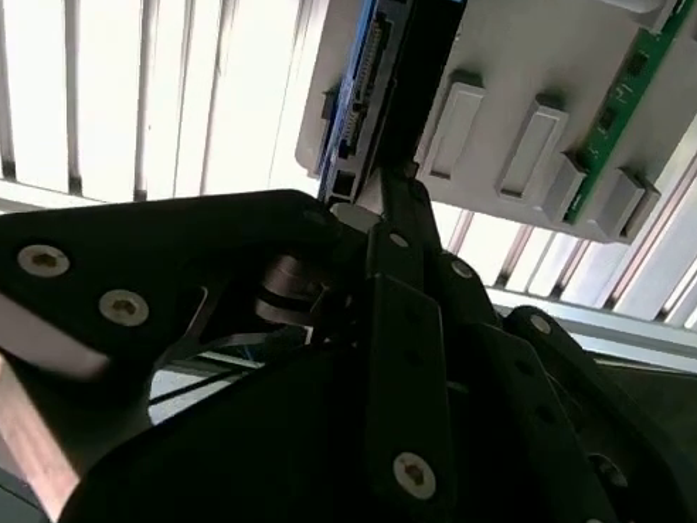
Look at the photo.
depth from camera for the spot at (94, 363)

roughly 2.7 inches

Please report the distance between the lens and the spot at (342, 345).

roughly 3.7 inches

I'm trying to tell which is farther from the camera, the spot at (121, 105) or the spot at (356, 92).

the spot at (121, 105)

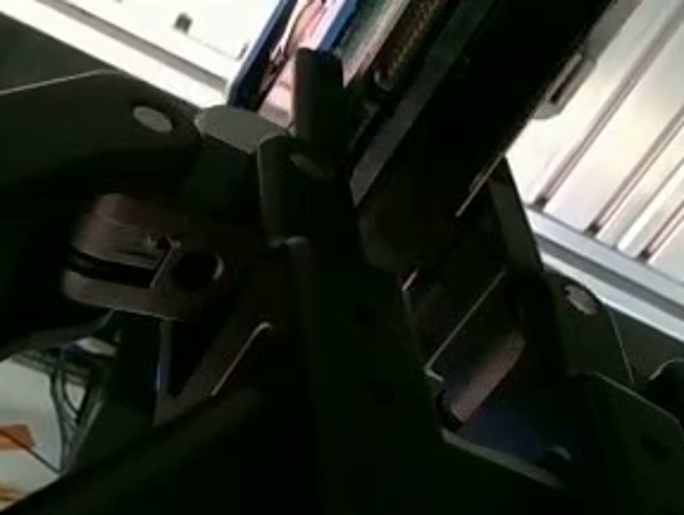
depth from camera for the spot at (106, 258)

roughly 4.2 inches

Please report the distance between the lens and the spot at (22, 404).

roughly 60.9 inches

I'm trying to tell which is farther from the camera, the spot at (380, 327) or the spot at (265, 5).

the spot at (265, 5)

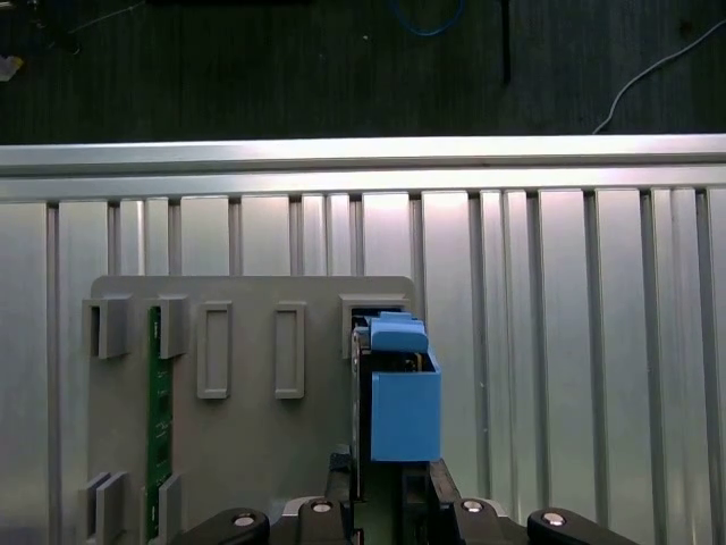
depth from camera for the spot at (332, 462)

roughly 5.5 inches

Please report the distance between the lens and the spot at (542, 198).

roughly 11.9 inches

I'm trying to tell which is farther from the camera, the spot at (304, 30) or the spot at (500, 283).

the spot at (304, 30)

